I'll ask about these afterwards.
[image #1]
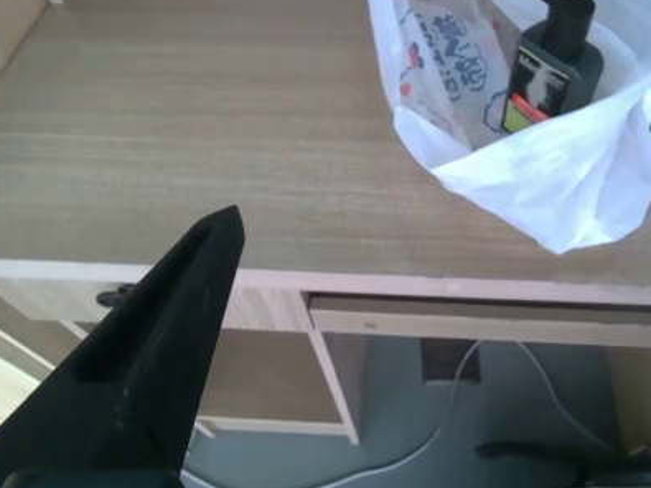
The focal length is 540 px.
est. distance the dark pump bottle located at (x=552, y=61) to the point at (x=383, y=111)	6.3 in
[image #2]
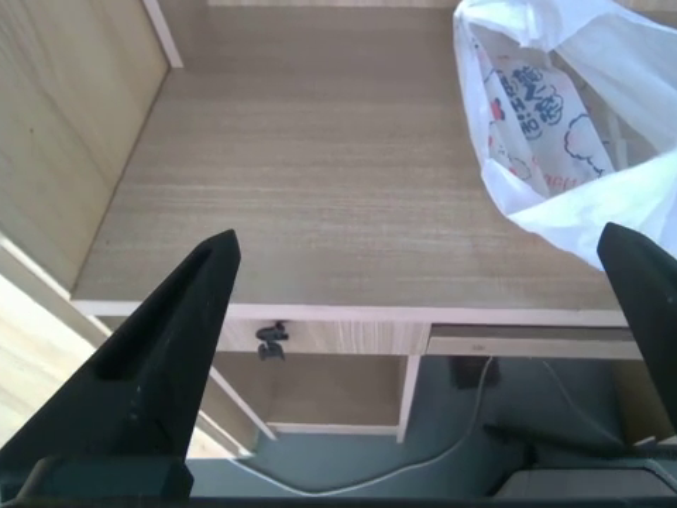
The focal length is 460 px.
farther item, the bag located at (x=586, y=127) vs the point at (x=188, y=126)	The point at (x=188, y=126)
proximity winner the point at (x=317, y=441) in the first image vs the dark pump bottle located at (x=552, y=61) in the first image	The dark pump bottle located at (x=552, y=61) in the first image
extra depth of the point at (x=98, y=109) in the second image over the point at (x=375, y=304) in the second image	2.3 in
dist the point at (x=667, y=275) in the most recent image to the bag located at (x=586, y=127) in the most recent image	15.7 in
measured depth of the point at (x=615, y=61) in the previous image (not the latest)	14.6 in
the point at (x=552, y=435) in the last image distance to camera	37.2 in
